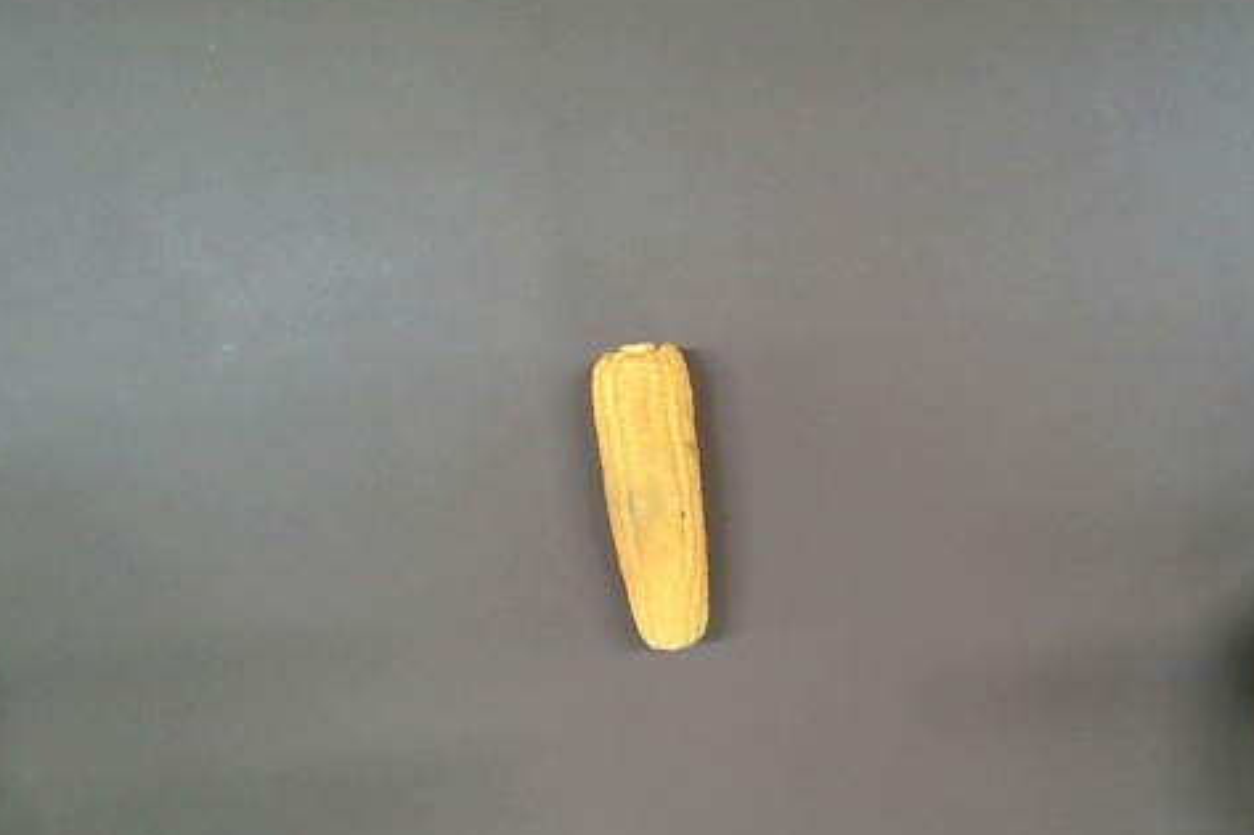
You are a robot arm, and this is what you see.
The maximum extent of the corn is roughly 15.6cm.
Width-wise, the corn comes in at 4.6cm.
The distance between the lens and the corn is 50.0cm.
